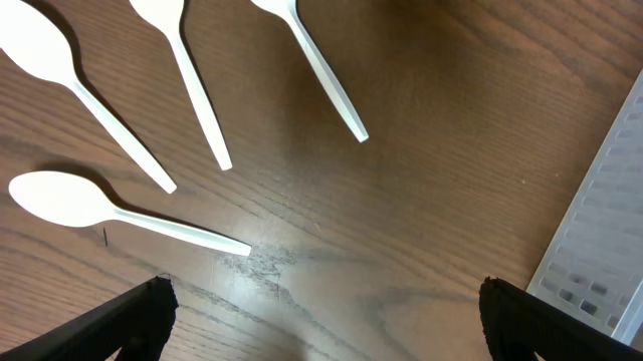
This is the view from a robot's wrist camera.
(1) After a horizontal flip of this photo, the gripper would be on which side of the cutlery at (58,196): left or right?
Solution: left
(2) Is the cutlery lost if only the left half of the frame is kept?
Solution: no
